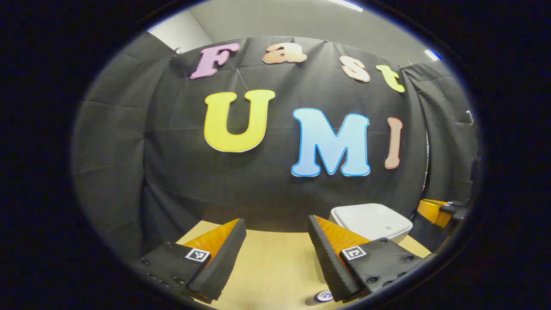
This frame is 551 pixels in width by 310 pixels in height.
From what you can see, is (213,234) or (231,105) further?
(231,105)

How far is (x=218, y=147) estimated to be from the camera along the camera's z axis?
1.725 feet

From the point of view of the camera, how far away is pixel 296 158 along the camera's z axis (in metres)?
0.536

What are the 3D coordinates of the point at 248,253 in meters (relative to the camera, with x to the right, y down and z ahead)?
(-0.121, 0.473, 0.462)

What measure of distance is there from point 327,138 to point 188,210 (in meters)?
0.794

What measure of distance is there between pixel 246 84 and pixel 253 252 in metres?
0.849

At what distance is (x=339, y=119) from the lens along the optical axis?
48.9 centimetres

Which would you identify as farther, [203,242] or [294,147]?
[294,147]

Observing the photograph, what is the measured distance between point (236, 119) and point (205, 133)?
15.4 centimetres

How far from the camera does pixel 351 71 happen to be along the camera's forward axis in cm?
43.9

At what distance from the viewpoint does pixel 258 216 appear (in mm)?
568

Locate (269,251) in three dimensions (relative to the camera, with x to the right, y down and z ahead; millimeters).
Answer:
(-29, 472, 492)

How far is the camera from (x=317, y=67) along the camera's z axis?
18.86 inches

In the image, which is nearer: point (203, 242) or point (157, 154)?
point (203, 242)

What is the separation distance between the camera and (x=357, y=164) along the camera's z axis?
479mm

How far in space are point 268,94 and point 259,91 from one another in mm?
45

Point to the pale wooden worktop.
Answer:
[275,267]

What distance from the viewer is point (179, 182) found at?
55.9 cm
